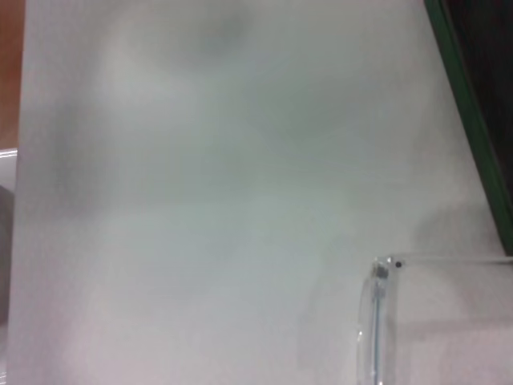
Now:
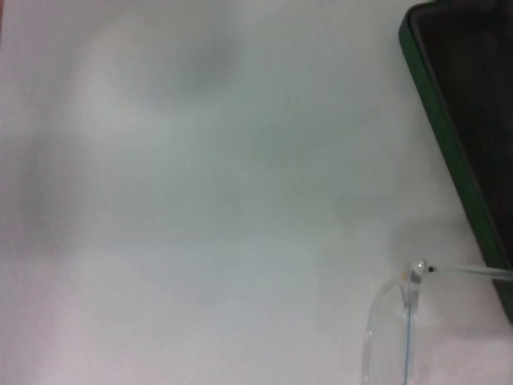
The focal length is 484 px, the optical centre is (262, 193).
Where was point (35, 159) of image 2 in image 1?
[60, 127]
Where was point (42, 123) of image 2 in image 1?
[65, 93]
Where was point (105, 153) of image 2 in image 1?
[126, 120]
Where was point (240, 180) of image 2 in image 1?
[257, 141]
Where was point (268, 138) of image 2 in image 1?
[283, 99]
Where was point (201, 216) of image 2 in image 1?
[220, 176]
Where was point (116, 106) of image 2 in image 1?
[135, 74]
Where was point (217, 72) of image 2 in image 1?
[231, 37]
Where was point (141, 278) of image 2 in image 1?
[164, 237]
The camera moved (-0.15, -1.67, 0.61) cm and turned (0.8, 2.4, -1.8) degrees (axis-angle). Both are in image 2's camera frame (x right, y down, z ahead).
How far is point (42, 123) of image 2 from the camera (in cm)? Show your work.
Match in image 1: (65, 93)
Lens distortion: small
Corrected for the turn = (65, 93) rotated by (-0.8, -2.4, 1.8) degrees = (45, 92)
Disparity in y = 92 - 123 = -31 px
Pixels from centre = 92 - 193 = -101 px
Depth = (focal length * move down - pixels from centre * move ahead) / disparity = (484 * (-1.67) - (-101) * 0.61) / (-31) = (-808.28 - (-61.61)) / (-31) = -746.67 / (-31) = 24.1 cm
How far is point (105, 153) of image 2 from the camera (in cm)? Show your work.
Match in image 1: (126, 120)
Lens distortion: small
Corrected for the turn = (126, 120) rotated by (-0.8, -2.4, 1.8) degrees = (106, 121)
Disparity in y = 121 - 153 = -32 px
Pixels from centre = 121 - 193 = -72 px
Depth = (focal length * move down - pixels from centre * move ahead) / disparity = (484 * (-1.67) - (-72) * 0.61) / (-32) = (-808.28 - (-43.92)) / (-32) = -764.36 / (-32) = 23.9 cm
